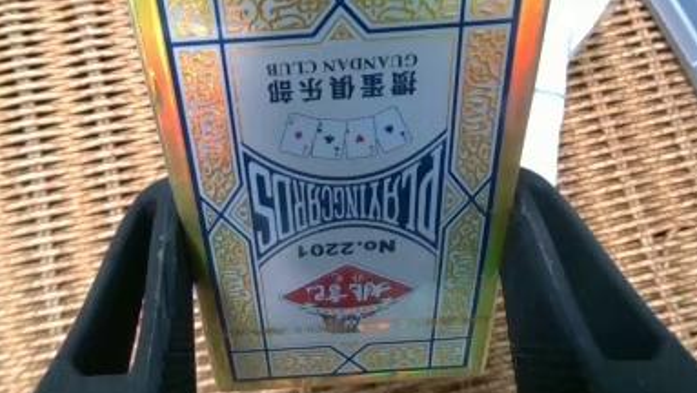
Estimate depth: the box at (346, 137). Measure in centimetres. Maybe 9.6 cm.
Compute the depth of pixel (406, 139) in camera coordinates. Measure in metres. Approximately 0.097 m.
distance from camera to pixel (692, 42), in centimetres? Around 25.4 cm.
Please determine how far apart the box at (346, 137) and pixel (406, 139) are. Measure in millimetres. My estimate is 10 mm.
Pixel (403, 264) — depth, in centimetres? 11.3 cm, roughly.
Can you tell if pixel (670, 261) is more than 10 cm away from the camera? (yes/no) Yes
